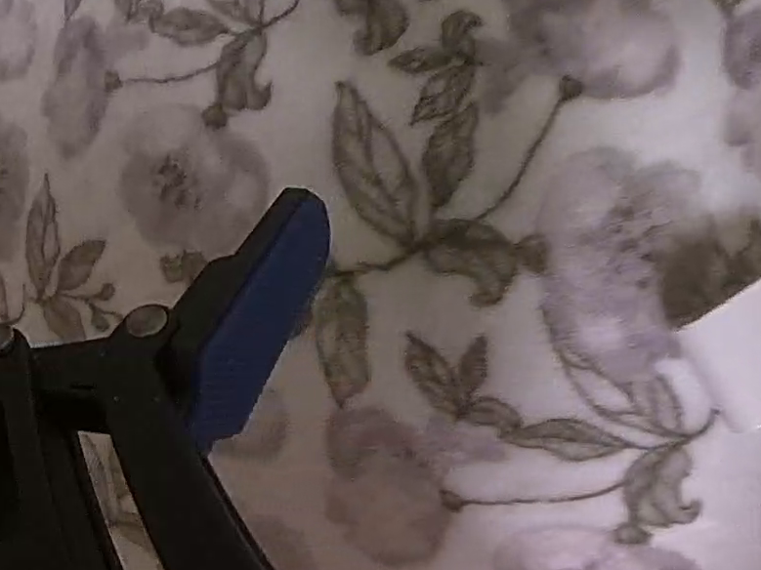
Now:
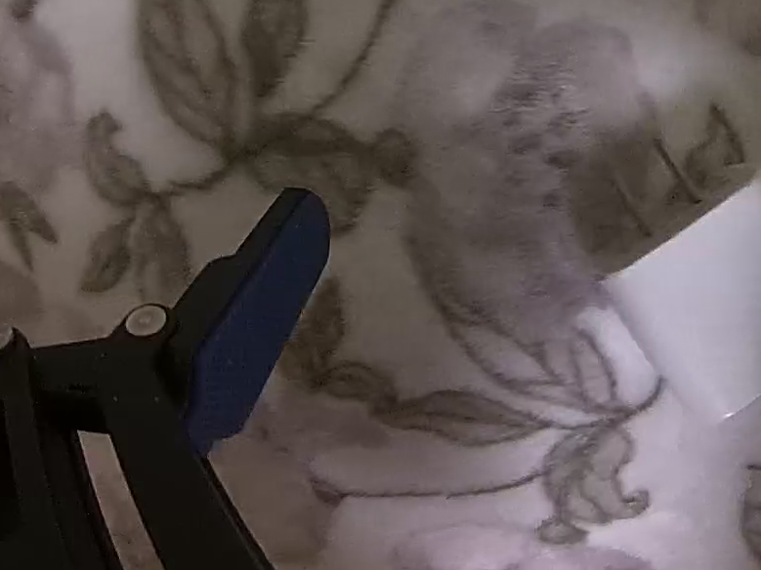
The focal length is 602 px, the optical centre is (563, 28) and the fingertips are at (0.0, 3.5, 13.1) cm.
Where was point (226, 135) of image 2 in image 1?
[407, 231]
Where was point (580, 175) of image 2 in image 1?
[664, 267]
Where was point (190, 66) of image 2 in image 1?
[378, 180]
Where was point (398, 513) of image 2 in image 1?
[506, 518]
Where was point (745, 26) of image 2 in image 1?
out of view
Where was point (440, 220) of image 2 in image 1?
[564, 296]
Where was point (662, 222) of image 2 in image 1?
[719, 296]
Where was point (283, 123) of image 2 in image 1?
[454, 226]
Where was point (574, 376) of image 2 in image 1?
[652, 408]
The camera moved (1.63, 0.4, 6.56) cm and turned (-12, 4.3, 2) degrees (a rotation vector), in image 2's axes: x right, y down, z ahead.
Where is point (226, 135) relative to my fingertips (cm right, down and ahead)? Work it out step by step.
In image 1: (407, 231)
Lens distortion: too large to triangulate
Depth ≈ 12.6 cm
Right of the camera ≈ -8.1 cm
Down from the camera ≈ 2.6 cm
From the fingertips = (right, down, depth) - fingertips = (-8.1, 2.6, 12.6) - (0.0, 3.5, 13.1) = (-8.1, -0.9, -0.5) cm
Between the fingers? no
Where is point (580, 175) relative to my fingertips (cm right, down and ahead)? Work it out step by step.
In image 1: (664, 267)
Lens distortion: too large to triangulate
Depth ≈ 13.1 cm
Right of the camera = (x - centre x) · depth / focal length = (580 - 563) · 13.1 / 602 = 0.4 cm
Down from the camera = (y - centre y) · depth / focal length = (175 - 28) · 13.1 / 602 = 3.2 cm
From the fingertips = (right, down, depth) - fingertips = (0.4, 3.2, 13.1) - (0.0, 3.5, 13.1) = (0.4, -0.3, 0.0) cm
Between the fingers? yes
